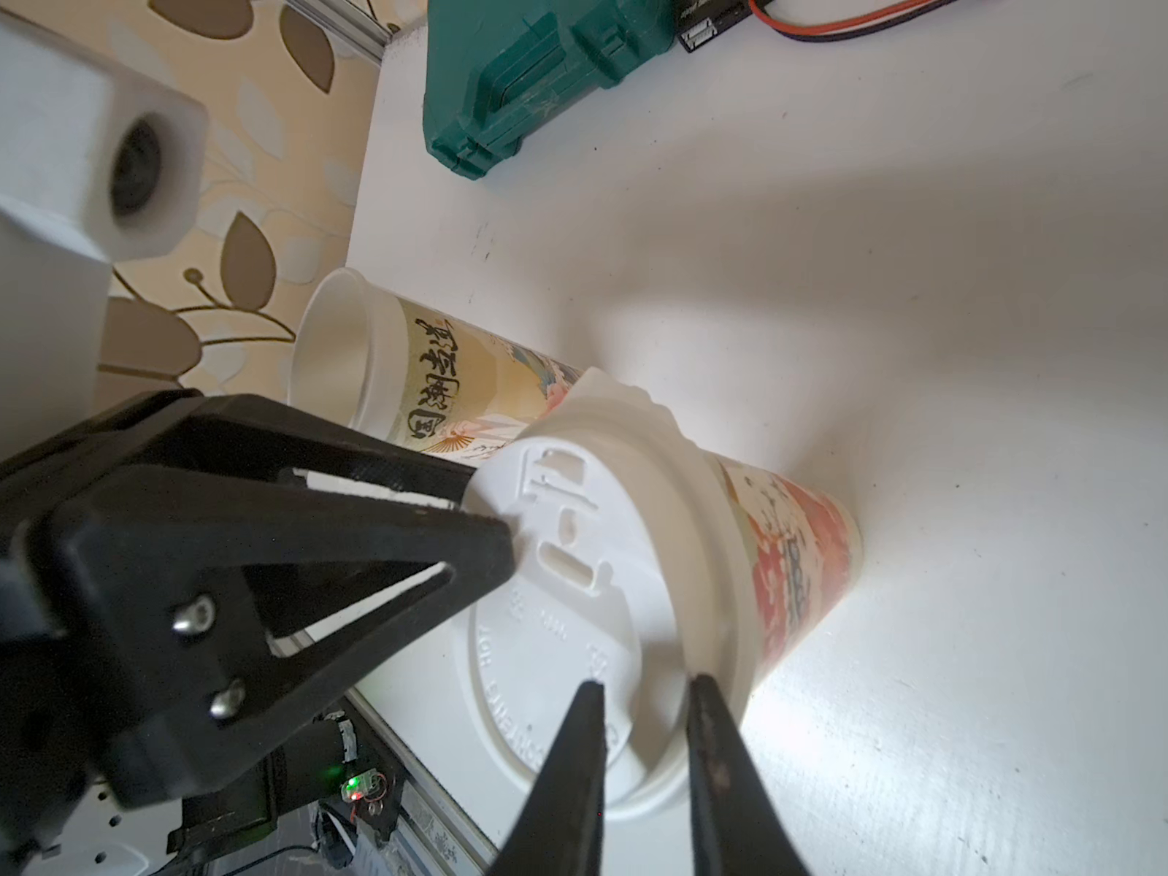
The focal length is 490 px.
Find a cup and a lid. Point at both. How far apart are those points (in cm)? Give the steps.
Cup: at (681, 561), depth ≈ 10.2 cm
Lid: at (579, 618), depth ≈ 11.3 cm
Difference in the image plane ≈ 2.7 cm
Depth difference = 11.3 − 10.2 = 1.1 cm
Distance = √(difference in the image plane² + depth difference²) = √(2.7² + 1.1²) = 2.9 cm
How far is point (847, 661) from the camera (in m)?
0.241
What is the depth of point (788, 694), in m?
0.255
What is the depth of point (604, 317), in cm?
36.0
